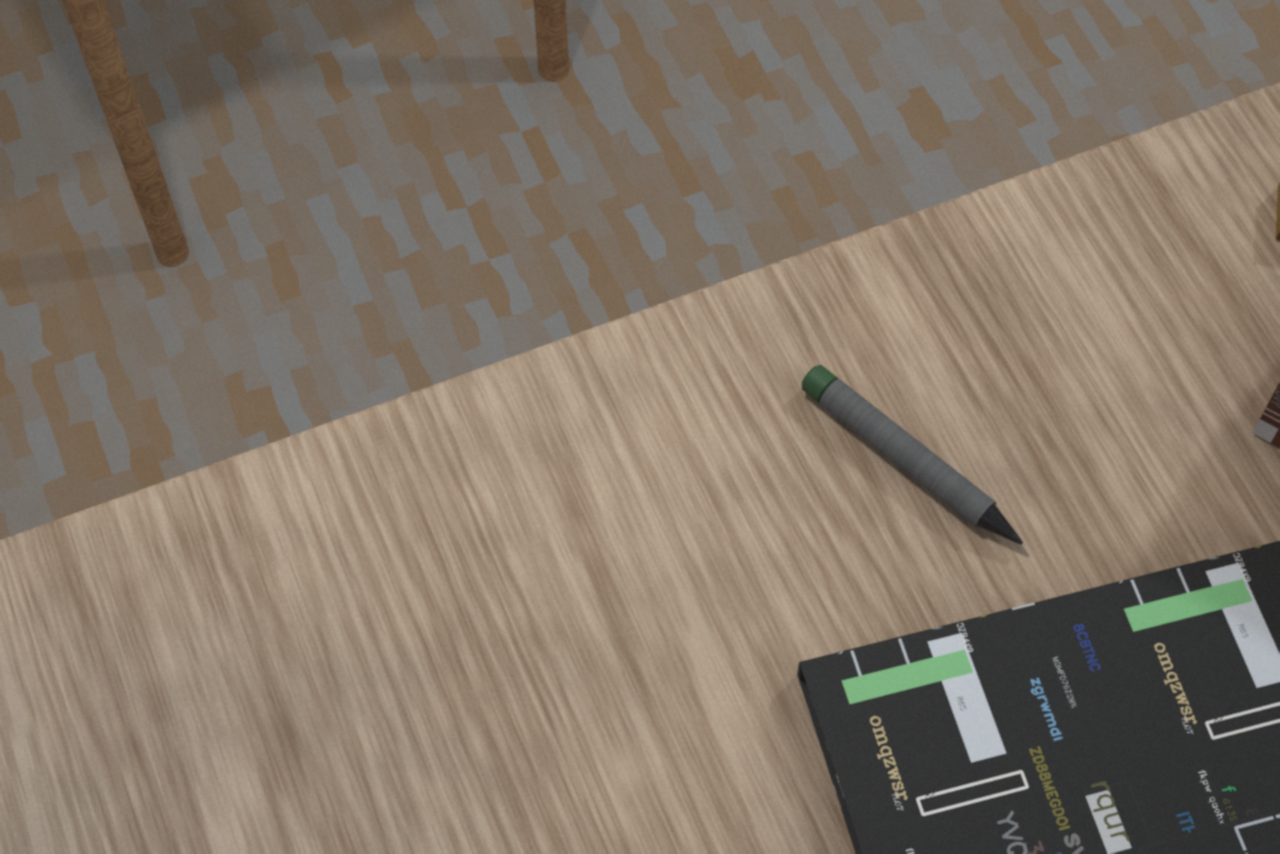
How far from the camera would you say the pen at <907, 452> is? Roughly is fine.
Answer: The camera is 65 cm from the pen at <907, 452>.
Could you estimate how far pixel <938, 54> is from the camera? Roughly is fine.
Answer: It's roughly 190 cm from the lens.
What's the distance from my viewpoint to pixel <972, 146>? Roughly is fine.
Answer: That's 185 cm.
